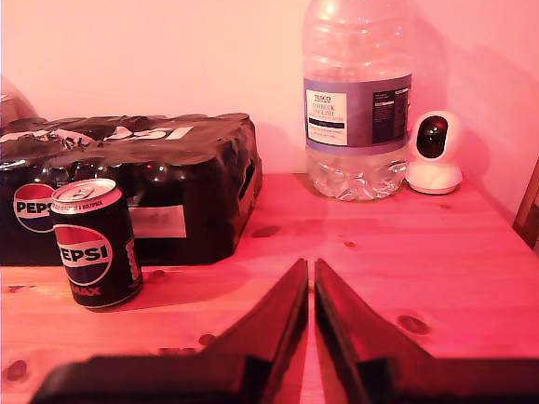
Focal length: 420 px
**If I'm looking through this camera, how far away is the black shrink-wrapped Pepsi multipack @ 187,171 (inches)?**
17.3 inches

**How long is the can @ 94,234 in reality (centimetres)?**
12.1 centimetres

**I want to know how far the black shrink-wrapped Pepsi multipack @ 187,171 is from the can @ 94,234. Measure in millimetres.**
107 millimetres

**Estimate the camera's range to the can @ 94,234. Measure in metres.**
0.377 metres

